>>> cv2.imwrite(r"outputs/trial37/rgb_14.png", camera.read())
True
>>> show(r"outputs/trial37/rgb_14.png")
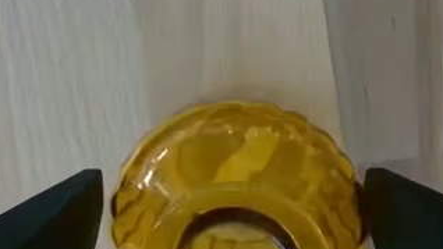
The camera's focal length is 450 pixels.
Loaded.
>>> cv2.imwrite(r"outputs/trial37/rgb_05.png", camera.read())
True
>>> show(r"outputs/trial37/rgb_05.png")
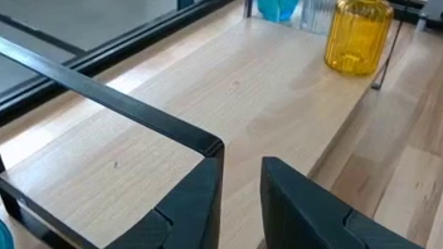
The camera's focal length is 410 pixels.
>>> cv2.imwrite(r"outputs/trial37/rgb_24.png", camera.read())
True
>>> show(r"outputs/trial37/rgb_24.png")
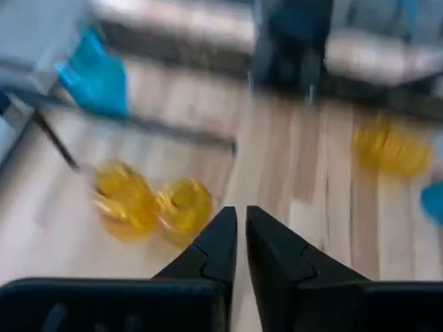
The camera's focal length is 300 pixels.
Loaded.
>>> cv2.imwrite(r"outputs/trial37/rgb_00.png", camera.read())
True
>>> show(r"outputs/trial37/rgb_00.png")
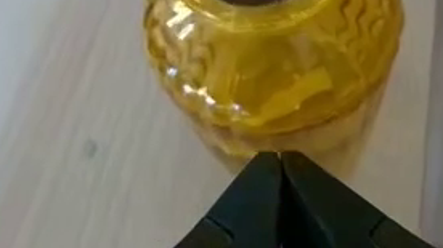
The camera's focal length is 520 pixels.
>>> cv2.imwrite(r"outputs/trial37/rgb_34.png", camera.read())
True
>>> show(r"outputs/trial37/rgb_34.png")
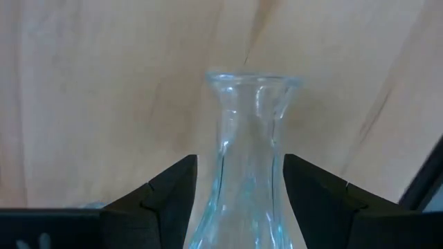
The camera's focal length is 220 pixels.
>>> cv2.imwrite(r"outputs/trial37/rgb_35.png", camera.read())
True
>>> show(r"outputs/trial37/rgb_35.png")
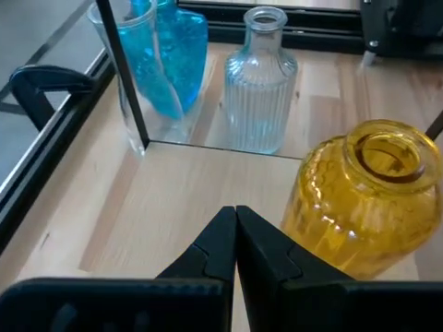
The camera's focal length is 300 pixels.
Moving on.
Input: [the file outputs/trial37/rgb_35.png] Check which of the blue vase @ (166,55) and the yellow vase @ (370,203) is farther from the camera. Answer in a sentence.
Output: Of the pair the blue vase @ (166,55) and the yellow vase @ (370,203), the one farther out is the blue vase.
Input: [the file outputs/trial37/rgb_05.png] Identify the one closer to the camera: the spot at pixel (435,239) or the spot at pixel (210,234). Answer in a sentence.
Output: Between the spot at pixel (435,239) and the spot at pixel (210,234), the one closer to the camera is the spot at pixel (210,234).
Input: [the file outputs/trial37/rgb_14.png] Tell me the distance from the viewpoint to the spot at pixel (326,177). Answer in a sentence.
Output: The camera is separated from the spot at pixel (326,177) by 0.105 m.
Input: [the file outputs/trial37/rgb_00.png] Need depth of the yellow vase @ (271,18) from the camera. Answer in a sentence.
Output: In camera coordinates, the yellow vase @ (271,18) has a depth of 0.109 m.
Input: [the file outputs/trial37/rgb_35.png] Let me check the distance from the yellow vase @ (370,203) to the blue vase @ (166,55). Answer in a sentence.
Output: The blue vase @ (166,55) lies at a distance from the yellow vase @ (370,203) of about 0.208 m.
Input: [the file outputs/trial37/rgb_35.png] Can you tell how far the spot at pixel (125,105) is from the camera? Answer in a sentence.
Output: The spot at pixel (125,105) has a depth from the camera of 0.245 m.
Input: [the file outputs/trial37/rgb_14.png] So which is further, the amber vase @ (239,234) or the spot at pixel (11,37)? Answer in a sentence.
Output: Of the pair the amber vase @ (239,234) and the spot at pixel (11,37), the one farther out is the spot at pixel (11,37).
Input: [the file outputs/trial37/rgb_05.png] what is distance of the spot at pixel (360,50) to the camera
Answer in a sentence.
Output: The spot at pixel (360,50) is at a depth of 0.452 m.
